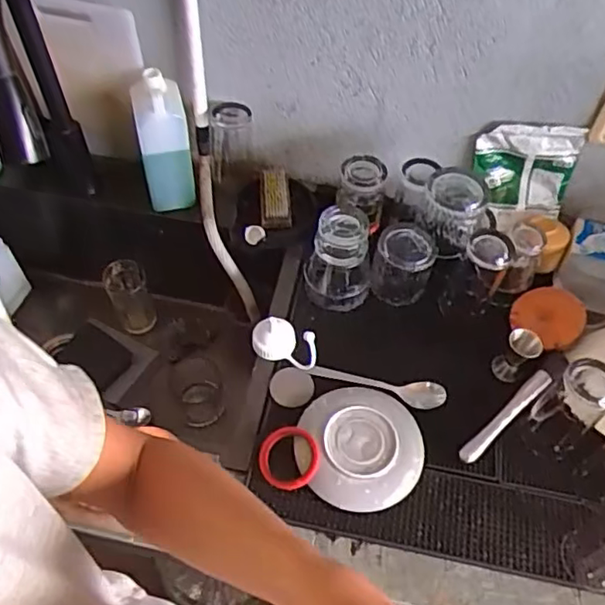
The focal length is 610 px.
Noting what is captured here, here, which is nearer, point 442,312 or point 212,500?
point 212,500

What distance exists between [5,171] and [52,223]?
114 mm

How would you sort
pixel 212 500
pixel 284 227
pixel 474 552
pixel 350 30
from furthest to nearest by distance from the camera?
pixel 284 227, pixel 350 30, pixel 474 552, pixel 212 500

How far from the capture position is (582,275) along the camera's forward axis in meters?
0.890

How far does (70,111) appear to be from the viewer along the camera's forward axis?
92.2cm

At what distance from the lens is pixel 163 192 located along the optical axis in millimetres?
966

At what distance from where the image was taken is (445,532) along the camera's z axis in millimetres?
719

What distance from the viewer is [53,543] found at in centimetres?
38.1

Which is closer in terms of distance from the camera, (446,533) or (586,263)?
(446,533)

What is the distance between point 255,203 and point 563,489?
603 mm

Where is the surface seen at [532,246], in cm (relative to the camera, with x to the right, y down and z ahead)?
(31.5, -7.7, 83.4)

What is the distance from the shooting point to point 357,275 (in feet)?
2.890

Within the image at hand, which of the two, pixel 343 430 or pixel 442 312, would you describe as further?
pixel 442 312

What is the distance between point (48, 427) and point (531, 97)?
75.5 centimetres

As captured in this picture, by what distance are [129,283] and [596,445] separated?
76.2 cm

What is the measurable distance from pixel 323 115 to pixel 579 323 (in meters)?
0.482

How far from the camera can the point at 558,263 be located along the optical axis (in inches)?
35.83

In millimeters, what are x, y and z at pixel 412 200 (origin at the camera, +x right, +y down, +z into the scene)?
(176, -162, 973)

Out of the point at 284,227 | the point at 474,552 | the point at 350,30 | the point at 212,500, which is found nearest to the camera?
the point at 212,500

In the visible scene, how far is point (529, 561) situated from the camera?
2.312ft

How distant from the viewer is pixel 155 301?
1.155 m

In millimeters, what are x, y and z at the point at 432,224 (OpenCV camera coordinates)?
(180, -107, 841)

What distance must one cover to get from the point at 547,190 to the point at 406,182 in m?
0.245
